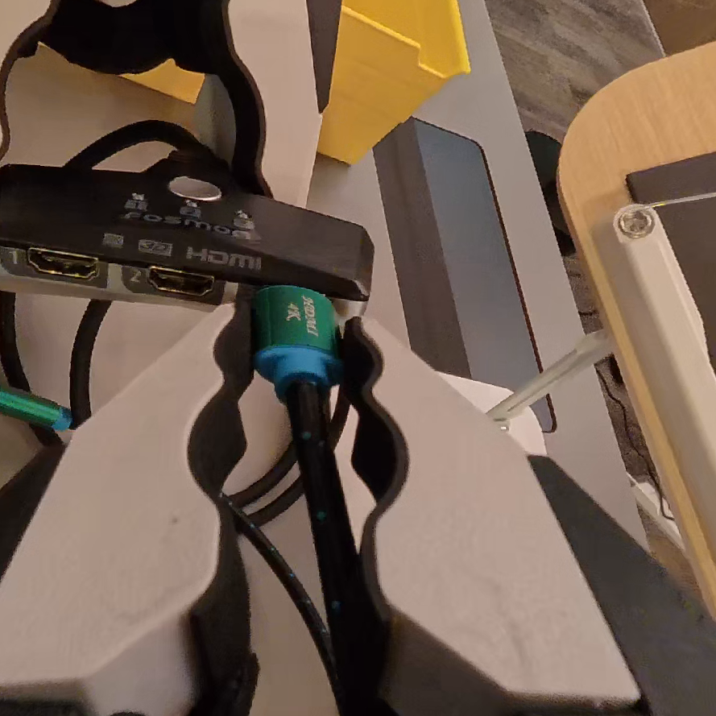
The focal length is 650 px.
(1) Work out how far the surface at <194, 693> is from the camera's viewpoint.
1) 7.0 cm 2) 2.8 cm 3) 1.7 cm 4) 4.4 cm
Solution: 1
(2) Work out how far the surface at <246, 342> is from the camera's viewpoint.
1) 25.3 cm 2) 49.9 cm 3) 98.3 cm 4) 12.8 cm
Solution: 4
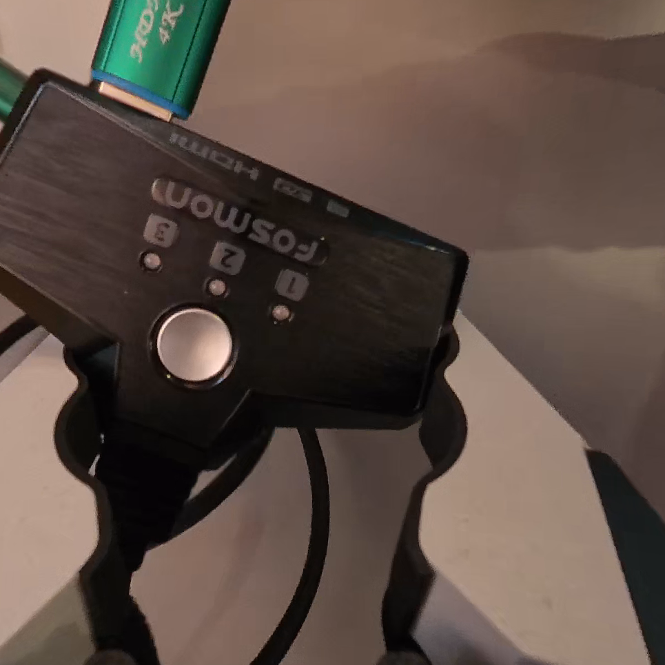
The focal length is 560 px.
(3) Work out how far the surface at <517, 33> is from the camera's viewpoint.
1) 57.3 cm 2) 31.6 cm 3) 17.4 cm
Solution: 2
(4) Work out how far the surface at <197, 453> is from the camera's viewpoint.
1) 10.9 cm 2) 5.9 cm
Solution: 1
